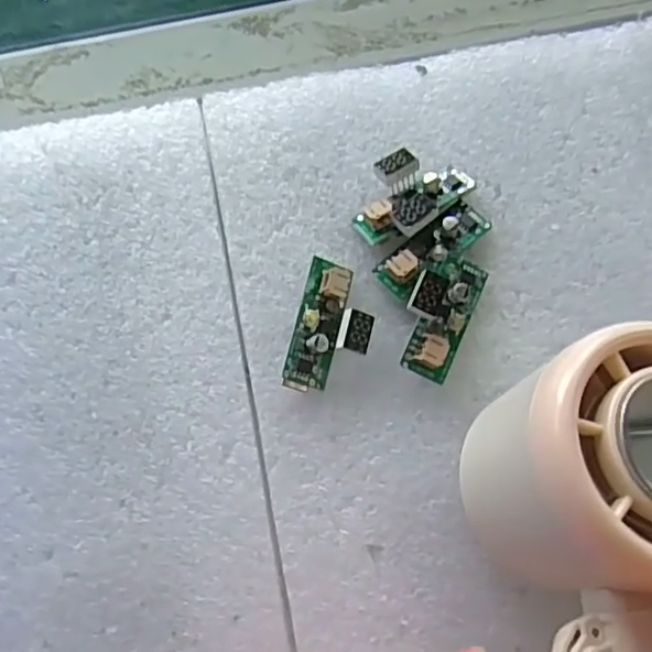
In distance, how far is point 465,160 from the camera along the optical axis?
0.721 ft

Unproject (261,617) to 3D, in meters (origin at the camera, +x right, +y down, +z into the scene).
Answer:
(-0.018, 0.079, 0.183)

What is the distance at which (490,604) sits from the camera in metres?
0.183

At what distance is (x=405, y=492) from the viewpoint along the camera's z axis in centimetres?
19.1

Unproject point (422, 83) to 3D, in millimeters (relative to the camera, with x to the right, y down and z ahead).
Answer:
(33, -82, 227)

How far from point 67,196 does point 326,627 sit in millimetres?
152

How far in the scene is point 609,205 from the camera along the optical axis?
21.4cm

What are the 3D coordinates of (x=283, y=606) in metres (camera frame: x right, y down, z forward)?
(-0.012, 0.076, 0.183)

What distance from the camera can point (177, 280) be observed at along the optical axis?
0.209 metres

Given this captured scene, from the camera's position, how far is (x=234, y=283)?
0.680 ft

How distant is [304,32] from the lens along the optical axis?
271mm

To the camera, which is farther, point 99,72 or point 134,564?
point 99,72

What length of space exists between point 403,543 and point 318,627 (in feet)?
0.105

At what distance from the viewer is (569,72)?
0.750 ft

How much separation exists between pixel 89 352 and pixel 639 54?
0.208 m

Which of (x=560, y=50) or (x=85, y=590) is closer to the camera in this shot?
(x=85, y=590)

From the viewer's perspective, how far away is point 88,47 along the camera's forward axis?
272mm

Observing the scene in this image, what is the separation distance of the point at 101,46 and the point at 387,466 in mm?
204

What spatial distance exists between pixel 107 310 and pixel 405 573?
117 millimetres

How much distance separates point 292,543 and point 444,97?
0.151 metres

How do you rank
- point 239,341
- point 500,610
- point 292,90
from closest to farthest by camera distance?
point 500,610
point 239,341
point 292,90

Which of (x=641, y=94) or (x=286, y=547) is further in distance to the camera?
(x=641, y=94)

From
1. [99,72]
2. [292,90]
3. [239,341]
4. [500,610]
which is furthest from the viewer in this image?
[99,72]
